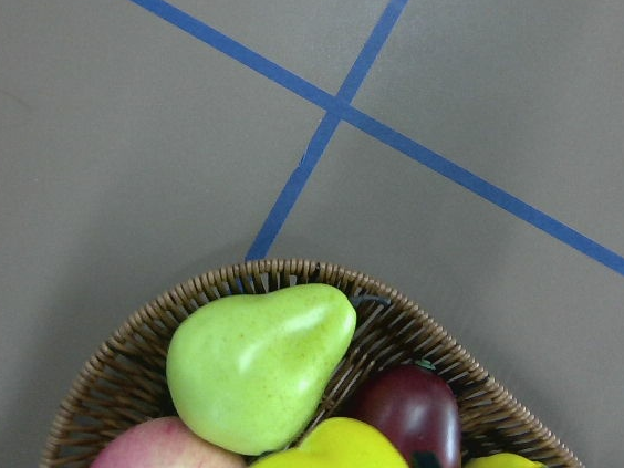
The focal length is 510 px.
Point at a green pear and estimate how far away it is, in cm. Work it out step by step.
Pixel: (252, 362)
Endpoints: (208, 441), (288, 288)
Span in the image = sqrt((288 - 208)**2 + (441 - 288)**2) = 173 px
Actual span ~ 7.5 cm
Depth = focal length * actual span / span in the image = 510 * 7.5 / 173 = 22.1 cm
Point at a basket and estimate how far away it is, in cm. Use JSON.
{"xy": [120, 390], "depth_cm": 26.2}
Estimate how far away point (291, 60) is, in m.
0.316
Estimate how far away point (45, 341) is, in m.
0.285
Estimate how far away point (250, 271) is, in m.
0.260
